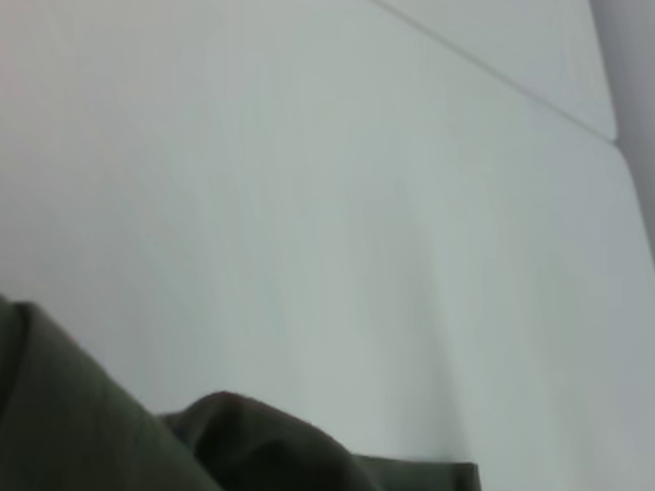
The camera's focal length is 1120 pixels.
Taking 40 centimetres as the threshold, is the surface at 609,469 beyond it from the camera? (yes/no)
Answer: Yes.
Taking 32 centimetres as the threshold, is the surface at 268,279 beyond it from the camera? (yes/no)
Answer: Yes.
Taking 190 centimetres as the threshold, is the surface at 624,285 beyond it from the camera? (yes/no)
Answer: No.
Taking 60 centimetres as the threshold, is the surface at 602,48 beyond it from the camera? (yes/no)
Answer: Yes.
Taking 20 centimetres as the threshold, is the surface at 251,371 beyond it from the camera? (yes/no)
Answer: Yes.
